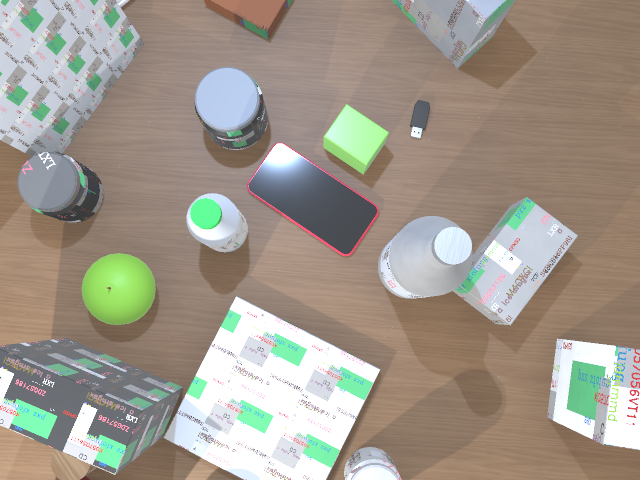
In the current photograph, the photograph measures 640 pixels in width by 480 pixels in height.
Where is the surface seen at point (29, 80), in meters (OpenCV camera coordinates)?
(-0.284, -0.156, 0.751)

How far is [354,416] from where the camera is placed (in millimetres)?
874

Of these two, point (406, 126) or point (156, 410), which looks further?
point (406, 126)

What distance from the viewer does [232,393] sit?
876mm

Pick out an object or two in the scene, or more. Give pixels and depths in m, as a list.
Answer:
- jar (60, 187): 0.821 m
- box (514, 261): 0.836 m

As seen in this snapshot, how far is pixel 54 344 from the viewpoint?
82.9 cm

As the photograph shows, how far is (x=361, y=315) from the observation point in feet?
2.969

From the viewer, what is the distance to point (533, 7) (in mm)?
938

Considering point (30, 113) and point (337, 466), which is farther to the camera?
point (337, 466)

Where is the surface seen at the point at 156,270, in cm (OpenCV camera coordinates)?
(-19.4, 3.6, 91.0)

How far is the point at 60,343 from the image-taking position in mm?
849

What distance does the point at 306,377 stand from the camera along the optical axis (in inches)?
34.56

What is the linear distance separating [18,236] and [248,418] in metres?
0.349

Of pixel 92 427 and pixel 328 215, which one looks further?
pixel 328 215

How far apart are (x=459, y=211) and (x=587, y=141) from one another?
177mm

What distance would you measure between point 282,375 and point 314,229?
17.4 cm

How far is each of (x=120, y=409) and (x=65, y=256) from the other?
283 millimetres

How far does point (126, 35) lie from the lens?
34.56 inches
